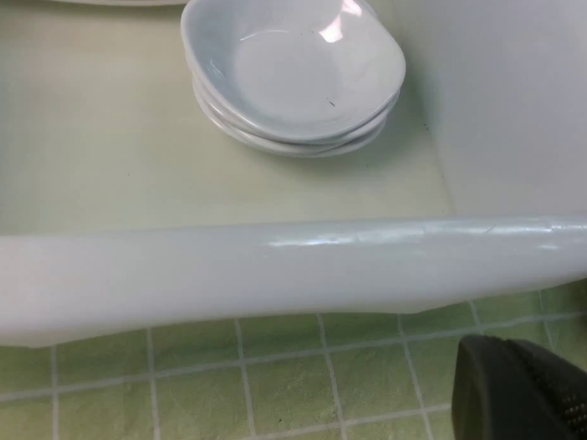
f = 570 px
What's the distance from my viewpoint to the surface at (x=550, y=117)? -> 0.298 m
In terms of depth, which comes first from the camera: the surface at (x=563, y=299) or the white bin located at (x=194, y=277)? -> the white bin located at (x=194, y=277)
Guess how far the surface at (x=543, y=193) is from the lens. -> 0.305 m
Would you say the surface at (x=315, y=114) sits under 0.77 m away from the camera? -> yes
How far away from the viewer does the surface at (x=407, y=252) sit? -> 0.198 m
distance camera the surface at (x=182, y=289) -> 0.177 m
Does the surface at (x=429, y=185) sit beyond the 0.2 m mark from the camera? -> yes
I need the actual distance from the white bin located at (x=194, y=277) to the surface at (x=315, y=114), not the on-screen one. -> 0.202 m
